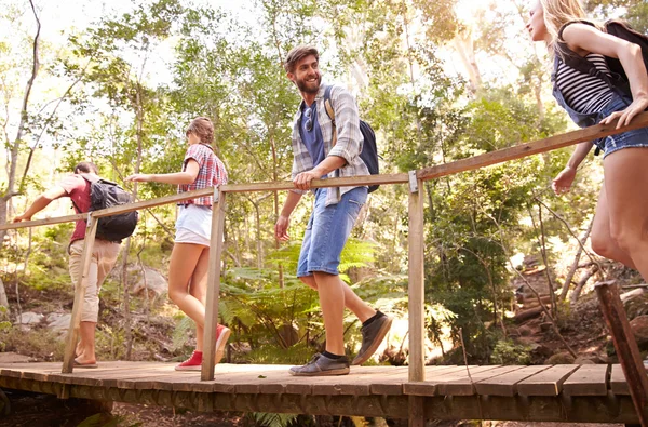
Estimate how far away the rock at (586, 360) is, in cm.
747.1
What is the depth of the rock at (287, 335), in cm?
764.8
